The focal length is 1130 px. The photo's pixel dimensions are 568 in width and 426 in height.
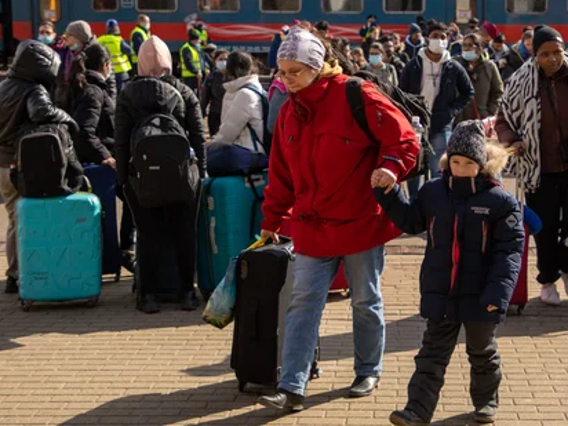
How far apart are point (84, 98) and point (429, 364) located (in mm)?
4019

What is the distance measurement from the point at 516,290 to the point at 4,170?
3638mm

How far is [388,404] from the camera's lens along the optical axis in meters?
5.71

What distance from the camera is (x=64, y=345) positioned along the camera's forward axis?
6.89 meters

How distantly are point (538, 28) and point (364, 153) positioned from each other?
2.43 m

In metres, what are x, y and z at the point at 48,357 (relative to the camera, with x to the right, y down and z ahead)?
(-1.37, 0.84, 6.64)

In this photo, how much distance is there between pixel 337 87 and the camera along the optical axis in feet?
18.3

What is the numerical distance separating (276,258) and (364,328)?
1.89 ft

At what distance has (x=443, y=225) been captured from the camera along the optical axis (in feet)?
17.0

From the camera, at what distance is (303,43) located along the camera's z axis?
17.8 feet

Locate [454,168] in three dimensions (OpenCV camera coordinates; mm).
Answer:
(778, -202, 5168)

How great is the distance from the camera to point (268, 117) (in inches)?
308

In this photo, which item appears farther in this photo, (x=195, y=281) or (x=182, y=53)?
(x=182, y=53)

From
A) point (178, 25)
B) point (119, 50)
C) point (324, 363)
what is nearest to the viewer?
point (324, 363)

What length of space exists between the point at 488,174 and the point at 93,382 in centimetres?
247

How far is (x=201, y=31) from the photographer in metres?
18.8

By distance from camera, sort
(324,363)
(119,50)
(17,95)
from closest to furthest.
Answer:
(324,363) < (17,95) < (119,50)

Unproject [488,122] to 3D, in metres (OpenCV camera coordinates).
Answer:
(1.59, -0.71, 8.79)

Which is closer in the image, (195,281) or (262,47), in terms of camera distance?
(195,281)

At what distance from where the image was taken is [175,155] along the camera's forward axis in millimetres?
7249

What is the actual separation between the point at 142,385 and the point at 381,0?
20.6 meters

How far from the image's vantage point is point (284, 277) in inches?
230

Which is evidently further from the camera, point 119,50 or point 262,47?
point 262,47
